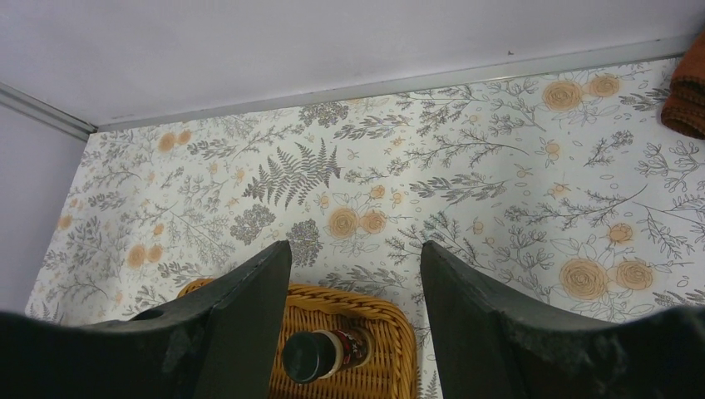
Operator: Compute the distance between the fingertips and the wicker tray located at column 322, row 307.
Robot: Roughly 26.5 cm.
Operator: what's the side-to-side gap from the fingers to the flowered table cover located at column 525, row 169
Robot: 18.4 cm right.
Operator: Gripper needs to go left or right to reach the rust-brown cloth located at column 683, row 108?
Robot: Right.
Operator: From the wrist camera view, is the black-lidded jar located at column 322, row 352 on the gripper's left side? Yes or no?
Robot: Yes.
